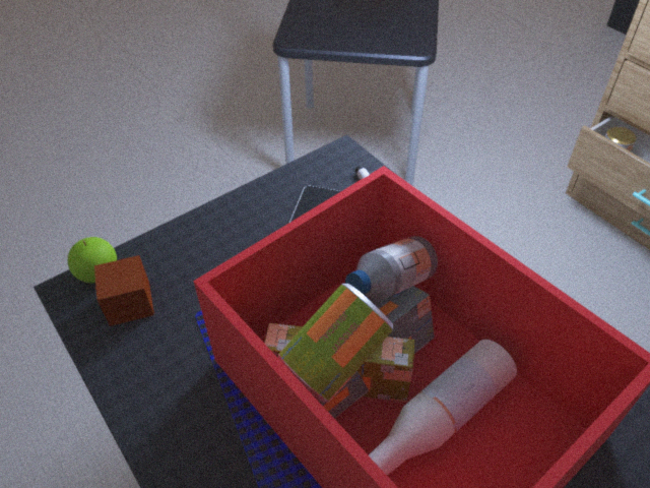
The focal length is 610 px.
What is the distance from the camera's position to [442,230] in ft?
2.51

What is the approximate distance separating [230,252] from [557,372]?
495 mm

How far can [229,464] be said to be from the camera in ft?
2.35

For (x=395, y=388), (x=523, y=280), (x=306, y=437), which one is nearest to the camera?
(x=306, y=437)

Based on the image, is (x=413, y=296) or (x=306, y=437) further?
(x=413, y=296)

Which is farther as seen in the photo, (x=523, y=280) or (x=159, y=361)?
(x=159, y=361)

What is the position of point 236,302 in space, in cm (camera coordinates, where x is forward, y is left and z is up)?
(74.5, 10.9, -7.2)

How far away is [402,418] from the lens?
69.9cm

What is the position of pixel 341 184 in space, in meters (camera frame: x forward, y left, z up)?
(1.043, -0.029, 0.102)

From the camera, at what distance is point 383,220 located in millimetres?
860

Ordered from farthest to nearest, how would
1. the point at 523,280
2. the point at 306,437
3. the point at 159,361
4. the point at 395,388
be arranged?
the point at 159,361 → the point at 395,388 → the point at 523,280 → the point at 306,437

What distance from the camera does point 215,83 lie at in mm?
2322

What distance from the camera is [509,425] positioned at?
0.74 metres

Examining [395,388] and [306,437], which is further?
[395,388]

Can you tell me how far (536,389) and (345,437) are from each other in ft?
1.08

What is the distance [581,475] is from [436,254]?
30.7 cm

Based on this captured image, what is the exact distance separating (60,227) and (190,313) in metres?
1.14

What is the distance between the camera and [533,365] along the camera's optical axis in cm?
75.8

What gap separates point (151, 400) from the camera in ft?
2.54

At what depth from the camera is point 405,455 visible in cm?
68.0

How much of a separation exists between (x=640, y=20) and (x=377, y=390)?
1221 mm

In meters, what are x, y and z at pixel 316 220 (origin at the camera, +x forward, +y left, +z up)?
(0.759, 0.011, 0.030)

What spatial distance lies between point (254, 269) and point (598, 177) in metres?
1.24
